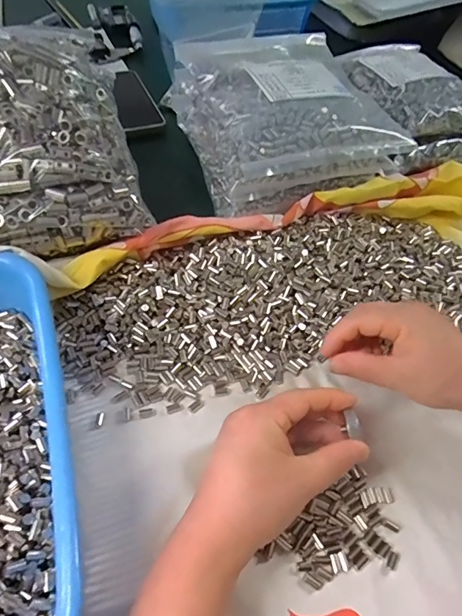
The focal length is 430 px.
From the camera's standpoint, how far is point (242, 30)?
20.58 inches

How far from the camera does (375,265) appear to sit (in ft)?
1.376

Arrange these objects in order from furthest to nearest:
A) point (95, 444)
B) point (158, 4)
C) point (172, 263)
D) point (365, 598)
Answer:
1. point (158, 4)
2. point (172, 263)
3. point (95, 444)
4. point (365, 598)

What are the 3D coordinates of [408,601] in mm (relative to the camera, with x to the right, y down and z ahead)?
(112, 187, 271)

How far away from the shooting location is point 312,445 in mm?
304

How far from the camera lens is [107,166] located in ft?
1.091

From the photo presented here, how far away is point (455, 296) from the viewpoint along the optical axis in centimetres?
41.9

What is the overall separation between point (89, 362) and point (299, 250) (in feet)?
0.730

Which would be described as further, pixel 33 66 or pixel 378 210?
pixel 378 210

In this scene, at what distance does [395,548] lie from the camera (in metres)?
0.288

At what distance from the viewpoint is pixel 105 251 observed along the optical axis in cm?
36.9

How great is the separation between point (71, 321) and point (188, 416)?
0.440ft

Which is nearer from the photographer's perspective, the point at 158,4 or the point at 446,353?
the point at 446,353

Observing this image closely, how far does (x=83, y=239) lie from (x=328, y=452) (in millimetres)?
258

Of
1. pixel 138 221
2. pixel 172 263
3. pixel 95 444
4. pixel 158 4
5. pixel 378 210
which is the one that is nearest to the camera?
pixel 95 444

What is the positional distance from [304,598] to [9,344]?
0.912 feet

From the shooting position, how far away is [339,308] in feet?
1.279

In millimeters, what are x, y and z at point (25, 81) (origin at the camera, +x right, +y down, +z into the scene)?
(-166, -183, 344)

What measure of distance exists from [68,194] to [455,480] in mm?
365

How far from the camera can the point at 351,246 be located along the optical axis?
1.416 ft

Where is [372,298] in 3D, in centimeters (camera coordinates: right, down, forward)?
(13.3, -0.9, 39.9)

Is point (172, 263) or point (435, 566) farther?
point (172, 263)

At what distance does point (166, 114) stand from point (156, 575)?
0.548m
